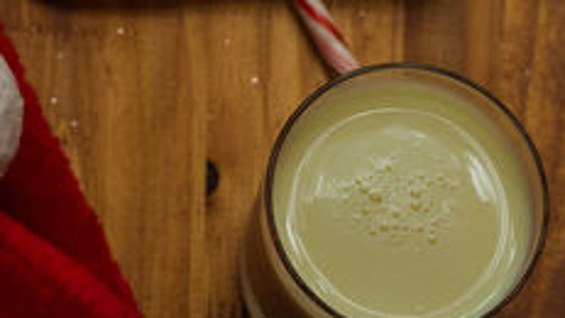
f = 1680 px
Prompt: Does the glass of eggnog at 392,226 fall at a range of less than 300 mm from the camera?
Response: no

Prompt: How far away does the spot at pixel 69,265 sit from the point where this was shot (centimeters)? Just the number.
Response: 50.2

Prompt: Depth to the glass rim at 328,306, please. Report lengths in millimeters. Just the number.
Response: 469

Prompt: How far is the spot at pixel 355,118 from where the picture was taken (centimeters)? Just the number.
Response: 49.9

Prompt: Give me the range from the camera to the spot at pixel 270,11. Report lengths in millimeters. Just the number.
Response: 548

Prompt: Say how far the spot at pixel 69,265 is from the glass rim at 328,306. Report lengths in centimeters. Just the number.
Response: 8.4

